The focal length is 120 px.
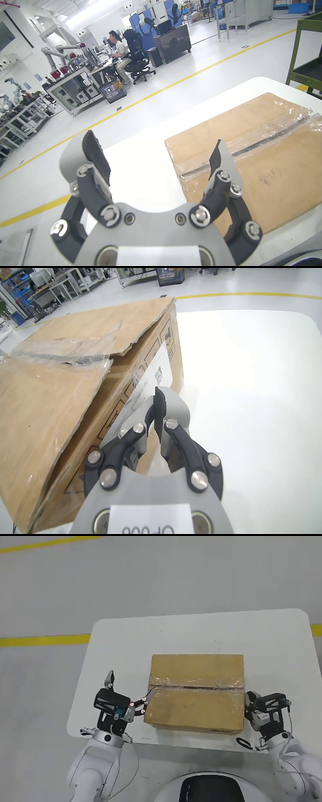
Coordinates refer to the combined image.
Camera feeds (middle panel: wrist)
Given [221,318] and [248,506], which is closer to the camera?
[248,506]

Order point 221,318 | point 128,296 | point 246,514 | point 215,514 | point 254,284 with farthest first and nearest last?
point 128,296 → point 254,284 → point 221,318 → point 246,514 → point 215,514

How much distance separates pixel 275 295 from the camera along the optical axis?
4.245 feet

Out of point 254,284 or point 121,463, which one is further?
point 254,284

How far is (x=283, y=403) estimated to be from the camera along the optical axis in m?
0.192

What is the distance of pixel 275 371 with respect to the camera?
0.224 metres

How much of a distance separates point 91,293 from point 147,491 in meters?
4.897

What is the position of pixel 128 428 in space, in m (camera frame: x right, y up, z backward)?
(-0.020, -0.023, -0.086)

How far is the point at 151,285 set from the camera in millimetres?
2366

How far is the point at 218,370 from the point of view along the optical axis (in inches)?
10.25

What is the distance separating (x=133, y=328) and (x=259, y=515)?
0.888 feet

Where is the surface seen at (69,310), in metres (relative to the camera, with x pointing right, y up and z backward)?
(-2.327, 2.267, -3.028)

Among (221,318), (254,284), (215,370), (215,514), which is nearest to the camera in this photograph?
(215,514)

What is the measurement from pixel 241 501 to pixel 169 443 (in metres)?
0.165

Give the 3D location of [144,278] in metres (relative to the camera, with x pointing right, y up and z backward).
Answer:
(-0.294, 2.836, -2.732)

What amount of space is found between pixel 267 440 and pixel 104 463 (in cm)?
23.0

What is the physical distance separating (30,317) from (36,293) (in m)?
1.013

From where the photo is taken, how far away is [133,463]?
0.081 m

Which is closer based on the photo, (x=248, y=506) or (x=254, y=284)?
(x=248, y=506)

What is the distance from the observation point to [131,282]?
110.82 inches

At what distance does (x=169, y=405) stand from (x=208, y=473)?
0.173ft

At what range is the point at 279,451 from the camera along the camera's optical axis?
0.162m

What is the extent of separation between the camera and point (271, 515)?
0.130 m
